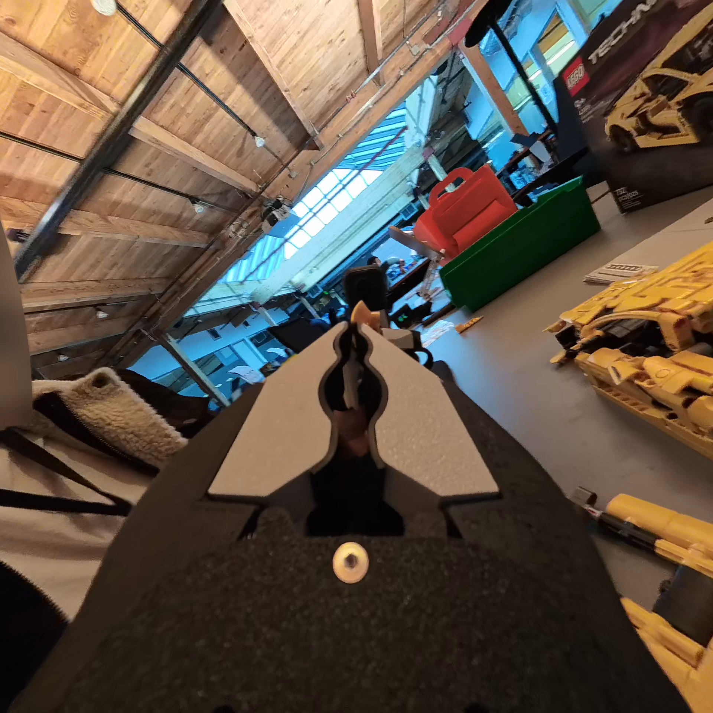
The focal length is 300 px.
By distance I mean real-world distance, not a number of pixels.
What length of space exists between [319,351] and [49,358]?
6.637 metres

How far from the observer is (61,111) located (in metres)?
2.353

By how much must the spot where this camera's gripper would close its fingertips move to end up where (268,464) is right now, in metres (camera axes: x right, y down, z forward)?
(-0.020, 0.040, -0.082)

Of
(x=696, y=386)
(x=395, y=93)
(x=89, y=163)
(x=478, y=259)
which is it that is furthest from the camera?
(x=395, y=93)

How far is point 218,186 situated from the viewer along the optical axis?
4375 mm

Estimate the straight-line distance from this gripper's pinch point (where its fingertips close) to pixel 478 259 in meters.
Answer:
0.532

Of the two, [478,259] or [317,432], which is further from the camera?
[478,259]

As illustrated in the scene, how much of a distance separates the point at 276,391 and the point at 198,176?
4.967 metres

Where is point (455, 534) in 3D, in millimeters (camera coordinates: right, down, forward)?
(19, 35, 59)

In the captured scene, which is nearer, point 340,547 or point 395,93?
point 340,547

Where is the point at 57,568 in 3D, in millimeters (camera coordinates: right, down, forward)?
(-227, 161, 227)

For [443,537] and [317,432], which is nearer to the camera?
[443,537]

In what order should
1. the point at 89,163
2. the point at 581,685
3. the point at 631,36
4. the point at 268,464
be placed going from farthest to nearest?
1. the point at 89,163
2. the point at 631,36
3. the point at 268,464
4. the point at 581,685

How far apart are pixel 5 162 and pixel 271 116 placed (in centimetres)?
278.3

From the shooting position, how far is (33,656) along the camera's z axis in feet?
0.600

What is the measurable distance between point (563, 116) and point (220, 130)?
381.7cm

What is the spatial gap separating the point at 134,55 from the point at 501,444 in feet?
12.373

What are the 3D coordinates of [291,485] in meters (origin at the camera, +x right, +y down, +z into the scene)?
(-0.014, 0.028, 0.066)

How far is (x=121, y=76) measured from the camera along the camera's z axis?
7.967 feet

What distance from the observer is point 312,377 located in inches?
3.85

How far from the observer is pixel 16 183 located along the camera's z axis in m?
2.589

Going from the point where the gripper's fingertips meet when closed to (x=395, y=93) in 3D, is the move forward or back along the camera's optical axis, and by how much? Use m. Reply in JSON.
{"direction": "forward", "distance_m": 4.403}

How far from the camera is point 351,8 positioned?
331.8cm

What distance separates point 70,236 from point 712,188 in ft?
15.782

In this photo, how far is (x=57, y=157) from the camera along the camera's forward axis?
8.630 feet

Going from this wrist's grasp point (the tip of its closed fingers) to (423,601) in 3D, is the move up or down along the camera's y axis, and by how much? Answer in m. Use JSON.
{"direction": "down", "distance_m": 0.052}

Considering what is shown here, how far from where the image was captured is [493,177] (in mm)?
1049
